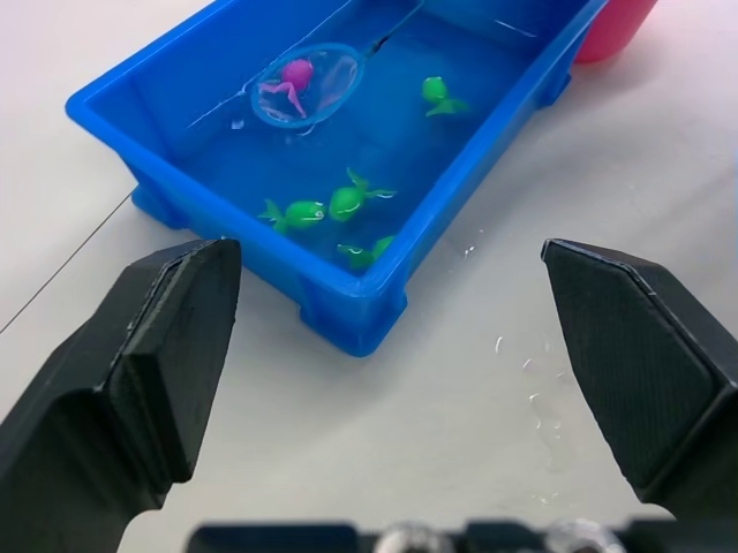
How do the point at (352, 356) and the point at (153, 413) compare, which is closer to the camera?
[A] the point at (352, 356)
[B] the point at (153, 413)
[B]

In terms of distance from the camera, by what margin does the point at (324, 62) exceed the point at (665, 394)?
[A] 199 millimetres
[B] 358 millimetres
[A]

Could you estimate how far the point at (502, 225) is from the camera?
[A] 603 millimetres
[B] 966 millimetres
[C] 234 millimetres
[D] 376 millimetres
[C]

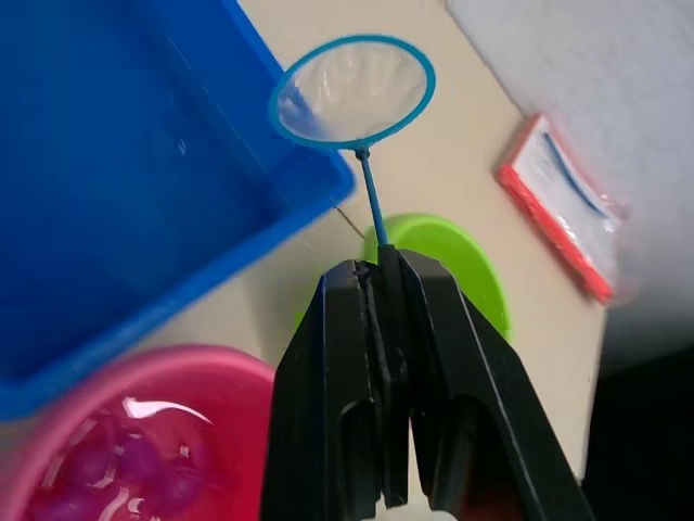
How do the point at (47, 384) and the point at (155, 245) compare, which is closer to the camera?
[A] the point at (155, 245)
[B] the point at (47, 384)
[B]

In terms of distance from the camera, by what margin does the point at (181, 233) exceed the point at (103, 293)?
[A] 35 millimetres
[B] 69 millimetres
[C] 17 millimetres
[D] 9 millimetres
[A]

Could you estimate how far the point at (393, 94) is from the camera?
[A] 182 millimetres
[B] 57 millimetres
[C] 102 millimetres
[A]

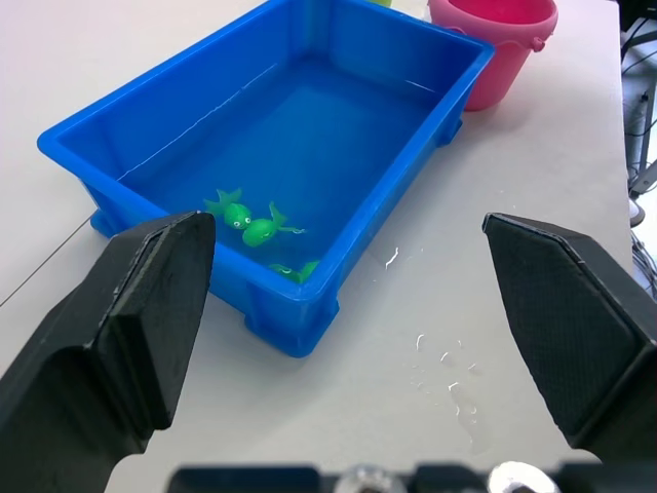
How do the point at (290, 389) and the point at (499, 49) compare, which is closer to the camera?
[A] the point at (499, 49)
[B] the point at (290, 389)
[B]

In terms of distance from the camera, by what margin does the point at (210, 51) exceed the point at (138, 404)?
[A] 93 millimetres
[B] 195 millimetres
[B]

Could you estimate how far the point at (594, 254) is from the camera?
[A] 134 millimetres
[B] 69 millimetres
[B]

